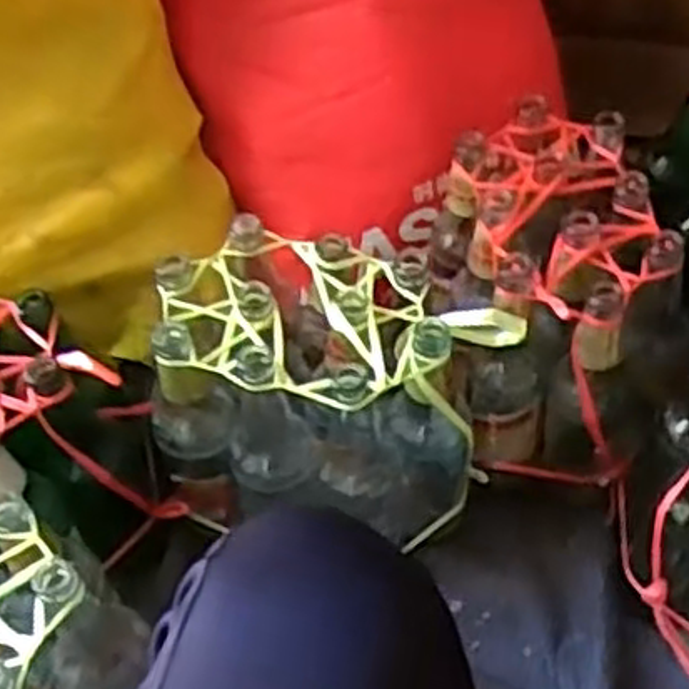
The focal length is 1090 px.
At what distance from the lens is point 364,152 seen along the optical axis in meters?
0.95

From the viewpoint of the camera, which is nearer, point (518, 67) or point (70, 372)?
point (70, 372)

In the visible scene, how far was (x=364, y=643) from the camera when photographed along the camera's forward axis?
0.38 m

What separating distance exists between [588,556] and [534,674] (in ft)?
0.38

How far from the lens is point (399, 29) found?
92.6cm

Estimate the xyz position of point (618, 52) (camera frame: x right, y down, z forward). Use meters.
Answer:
(0.288, -0.307, 1.164)

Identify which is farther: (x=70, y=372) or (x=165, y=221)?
(x=165, y=221)

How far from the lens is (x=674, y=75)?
116.1 cm

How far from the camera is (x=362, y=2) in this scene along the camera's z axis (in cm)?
90.7

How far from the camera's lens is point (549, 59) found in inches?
39.52

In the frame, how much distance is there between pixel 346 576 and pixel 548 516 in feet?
2.02

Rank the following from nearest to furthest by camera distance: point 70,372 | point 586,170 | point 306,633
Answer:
point 306,633, point 70,372, point 586,170

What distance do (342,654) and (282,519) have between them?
0.05 metres

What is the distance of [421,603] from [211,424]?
0.48m

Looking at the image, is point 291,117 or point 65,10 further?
point 291,117

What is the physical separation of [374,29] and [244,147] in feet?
0.49

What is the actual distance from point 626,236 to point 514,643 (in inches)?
13.74

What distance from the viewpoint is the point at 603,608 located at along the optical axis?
2.958ft

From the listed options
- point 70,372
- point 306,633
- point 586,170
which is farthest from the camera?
point 586,170

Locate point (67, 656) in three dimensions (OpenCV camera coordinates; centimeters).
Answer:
(-19.2, 21.6, 74.8)

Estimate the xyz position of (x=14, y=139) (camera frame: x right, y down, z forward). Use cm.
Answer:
(-25.6, -15.9, 84.8)

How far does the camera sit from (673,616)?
2.869 feet

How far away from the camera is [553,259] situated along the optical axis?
0.84 meters
